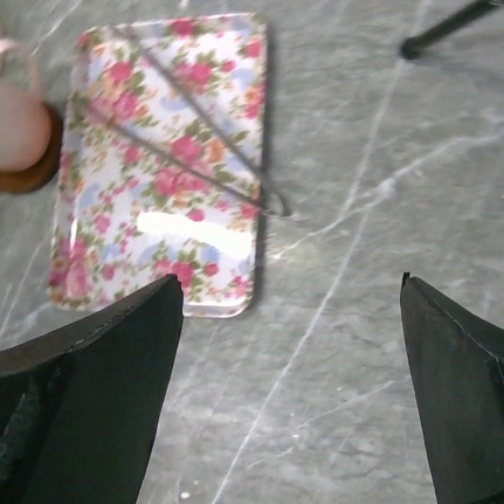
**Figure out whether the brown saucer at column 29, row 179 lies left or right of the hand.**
left

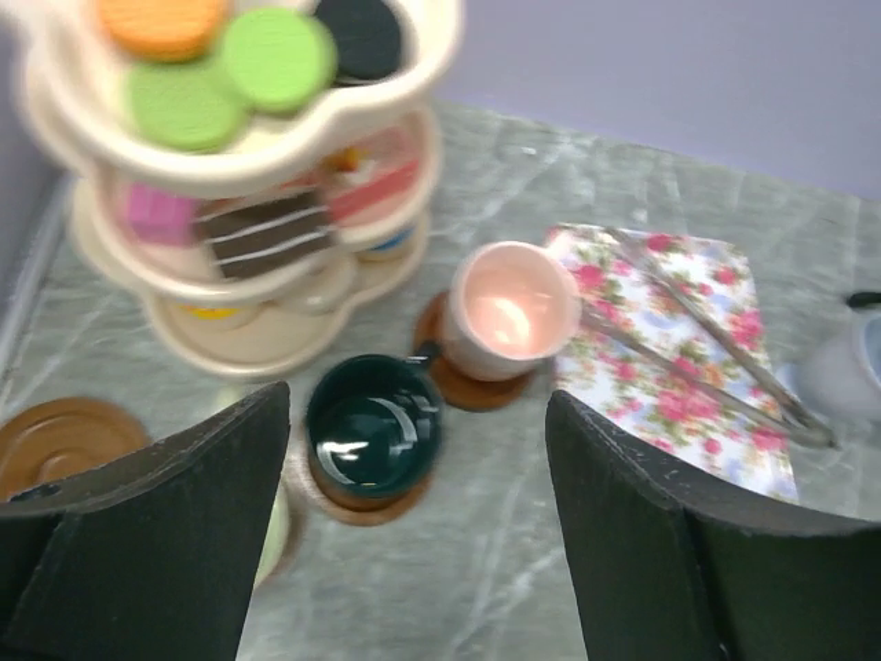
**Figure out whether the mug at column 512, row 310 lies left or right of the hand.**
right

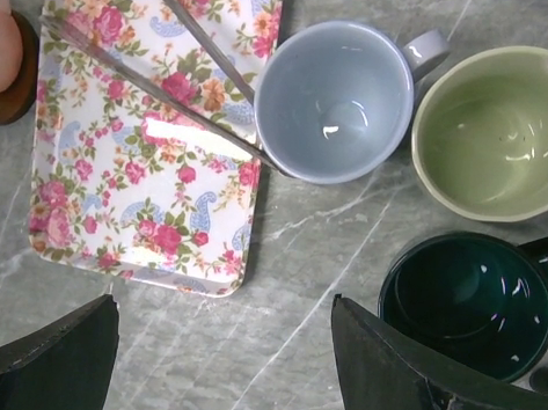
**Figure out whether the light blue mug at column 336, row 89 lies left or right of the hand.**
right

